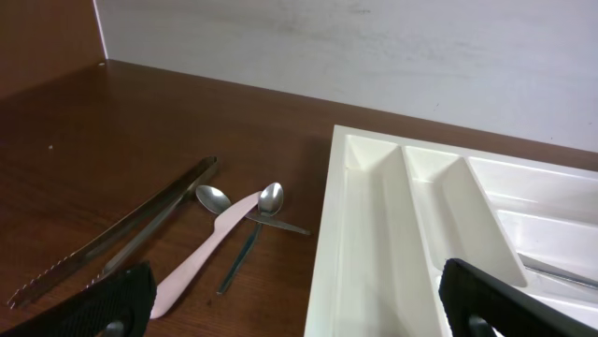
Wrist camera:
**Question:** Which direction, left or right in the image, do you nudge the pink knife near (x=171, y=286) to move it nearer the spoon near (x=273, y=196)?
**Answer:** right

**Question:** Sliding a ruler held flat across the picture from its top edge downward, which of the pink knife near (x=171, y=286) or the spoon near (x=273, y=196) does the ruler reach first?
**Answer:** the spoon

